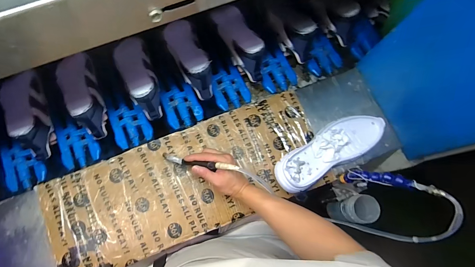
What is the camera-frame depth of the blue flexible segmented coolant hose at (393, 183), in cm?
52.2
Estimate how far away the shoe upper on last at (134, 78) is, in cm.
62.4
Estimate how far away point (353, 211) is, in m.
0.66
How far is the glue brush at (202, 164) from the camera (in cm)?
53.9
